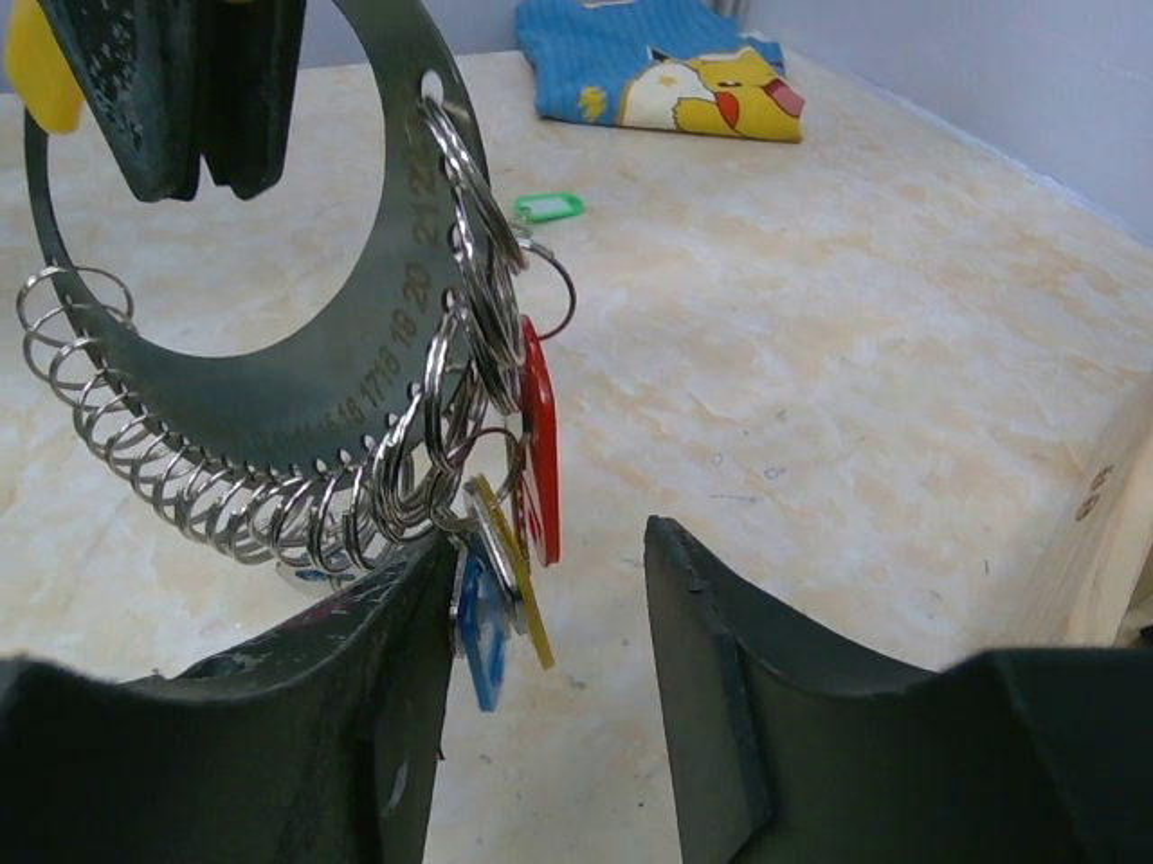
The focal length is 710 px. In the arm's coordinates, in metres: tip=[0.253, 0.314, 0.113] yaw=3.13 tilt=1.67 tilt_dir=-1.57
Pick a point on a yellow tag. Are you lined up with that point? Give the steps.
Yellow tag: pixel (38, 71)
Spot straight below the gripper: (524, 735)
Gap right in the picture: about -0.097 m
Gap up in the picture: about 0.037 m
Picture right, in the arm's axes = (cos(yaw), sin(yaw)) = (cos(3.13), sin(3.13)) = (-1.000, 0.012)
Picture up, in the arm's axes = (-sin(yaw), cos(yaw)) = (-0.012, -1.000)
Move = gap right * picture right + gap up * picture up = -0.097 * (-1.000, 0.012) + 0.037 * (-0.012, -1.000) = (0.097, -0.038) m
New position = tip + move = (0.253, 0.314) + (0.097, -0.038) = (0.350, 0.276) m
Length of the move = sqrt(0.097^2 + (-0.038)^2) = 0.104 m
Lined up (within 0.02 m)? 0.104 >= 0.02, so no
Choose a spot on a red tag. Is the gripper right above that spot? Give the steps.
Red tag: pixel (543, 467)
Spot straight below the gripper: (524, 735)
Gap right in the picture: about -0.006 m, ignoring height (the point only appears right of the landing spot because of the viewpoint)
Gap up in the picture: about -0.018 m, ignoring height (the point only appears above the landing spot because of the viewpoint)
Picture right, in the arm's axes = (cos(yaw), sin(yaw)) = (cos(3.13), sin(3.13)) = (-1.000, 0.012)
Picture up, in the arm's axes = (-sin(yaw), cos(yaw)) = (-0.012, -1.000)
Move = gap right * picture right + gap up * picture up = -0.006 * (-1.000, 0.012) + (-0.018) * (-0.012, -1.000) = (0.006, 0.018) m
New position = tip + move = (0.253, 0.314) + (0.006, 0.018) = (0.259, 0.332) m
Length of the move = sqrt(0.006^2 + 0.018^2) = 0.019 m
Lined up (within 0.02 m)? 0.019 < 0.02, so yes
